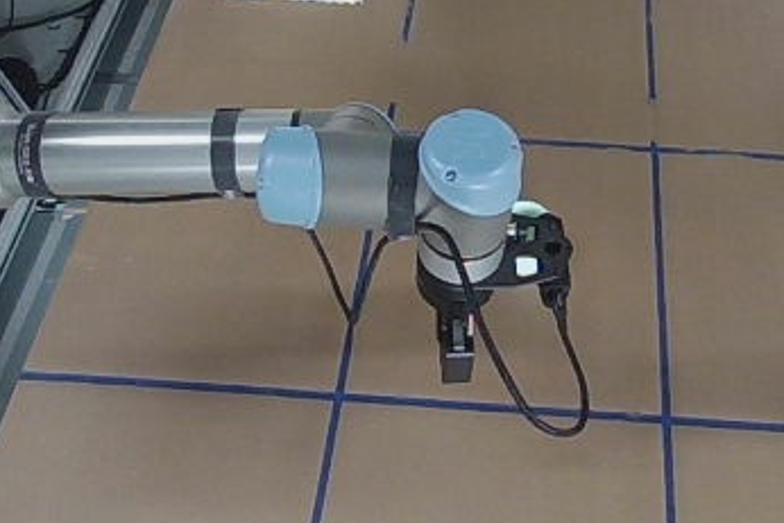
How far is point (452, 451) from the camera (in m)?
0.984
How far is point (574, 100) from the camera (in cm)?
128.9
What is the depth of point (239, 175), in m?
0.731
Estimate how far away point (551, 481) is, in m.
0.966
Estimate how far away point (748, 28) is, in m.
1.386
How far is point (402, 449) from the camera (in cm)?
98.5
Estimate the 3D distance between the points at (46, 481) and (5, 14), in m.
1.823
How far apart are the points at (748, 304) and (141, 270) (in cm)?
80.7
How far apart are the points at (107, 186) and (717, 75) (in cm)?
92.1
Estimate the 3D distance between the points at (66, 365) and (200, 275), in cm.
19.0
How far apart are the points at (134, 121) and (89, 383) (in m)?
0.471
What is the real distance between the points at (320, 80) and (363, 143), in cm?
72.5
